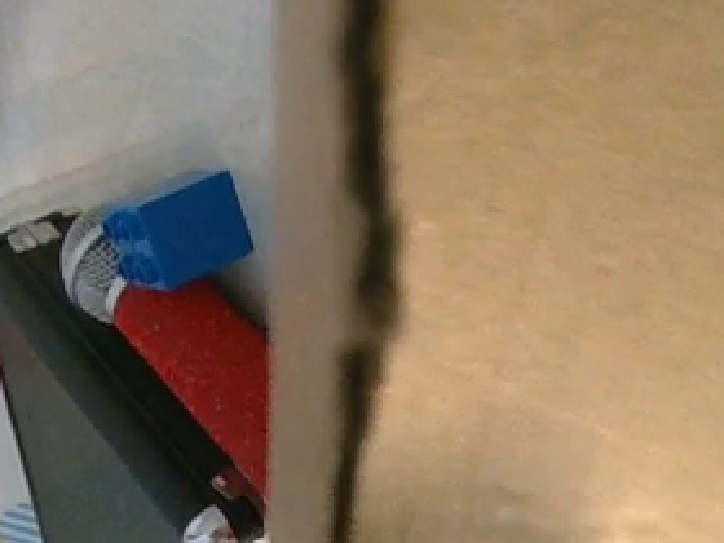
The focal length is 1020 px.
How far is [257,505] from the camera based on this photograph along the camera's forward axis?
36.9 cm

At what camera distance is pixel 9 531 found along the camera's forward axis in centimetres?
71.8

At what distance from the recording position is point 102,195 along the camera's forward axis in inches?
18.88

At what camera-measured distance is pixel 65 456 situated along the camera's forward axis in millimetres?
463

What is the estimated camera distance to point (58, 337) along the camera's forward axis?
0.421 metres

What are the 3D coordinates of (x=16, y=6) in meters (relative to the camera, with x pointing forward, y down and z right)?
(0.471, -0.122, -0.160)

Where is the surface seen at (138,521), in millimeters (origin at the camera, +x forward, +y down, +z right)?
(405, 102, -92)

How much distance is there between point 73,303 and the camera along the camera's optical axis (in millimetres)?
430

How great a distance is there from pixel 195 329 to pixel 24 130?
21.6 cm

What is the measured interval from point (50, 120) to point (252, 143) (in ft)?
0.610

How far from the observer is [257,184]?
356 mm

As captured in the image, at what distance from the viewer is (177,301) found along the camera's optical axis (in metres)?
0.380

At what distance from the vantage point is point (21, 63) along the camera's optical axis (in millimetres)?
494

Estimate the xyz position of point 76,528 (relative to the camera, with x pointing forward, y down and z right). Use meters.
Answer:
(0.516, 0.135, -0.151)
